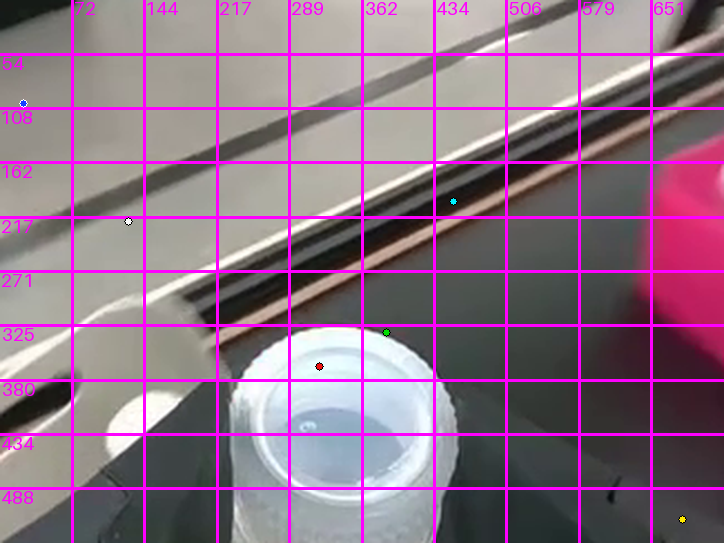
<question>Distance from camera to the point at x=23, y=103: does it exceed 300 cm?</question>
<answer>No</answer>
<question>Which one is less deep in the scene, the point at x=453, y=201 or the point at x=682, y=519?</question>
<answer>The point at x=682, y=519</answer>
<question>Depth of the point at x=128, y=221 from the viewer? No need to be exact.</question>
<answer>About 161 cm</answer>
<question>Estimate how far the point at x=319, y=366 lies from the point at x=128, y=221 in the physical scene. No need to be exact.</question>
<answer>About 161 cm</answer>
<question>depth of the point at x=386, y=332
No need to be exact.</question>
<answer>About 36 cm</answer>
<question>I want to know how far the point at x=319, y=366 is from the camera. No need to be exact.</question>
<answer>About 10 cm</answer>
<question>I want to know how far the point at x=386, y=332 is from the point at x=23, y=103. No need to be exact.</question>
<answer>About 192 cm</answer>
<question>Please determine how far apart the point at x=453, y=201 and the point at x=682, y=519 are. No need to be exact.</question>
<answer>About 35 cm</answer>
